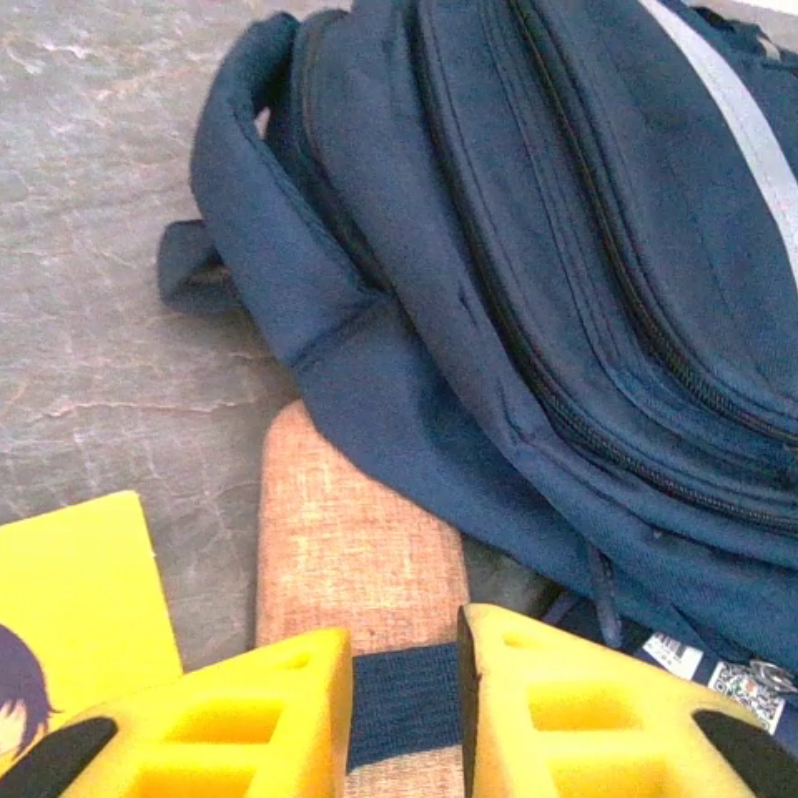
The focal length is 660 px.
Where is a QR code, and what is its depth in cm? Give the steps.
Location: (748, 690)
Endpoints: (715, 667), (780, 717)
Apparent size = √((780 - 715)² + (717 - 667)²) = 82 px
True size ≈ 2.6 cm
Depth = focal length · true size / apparent size = 660 · 2.6 / 82 = 20.9 cm
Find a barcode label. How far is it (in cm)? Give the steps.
Location: (679, 657)
Endpoints: (647, 642), (698, 668)
Apparent size = √((698 - 647)² + (668 - 642)²) = 57 px
True size ≈ 1.9 cm
Depth = focal length · true size / apparent size = 660 · 1.9 / 57 = 22.0 cm
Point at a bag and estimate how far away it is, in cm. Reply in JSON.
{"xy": [579, 265], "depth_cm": 18.2}
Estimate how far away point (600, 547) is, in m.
0.185
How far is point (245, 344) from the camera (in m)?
0.252
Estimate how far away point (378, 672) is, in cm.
16.2
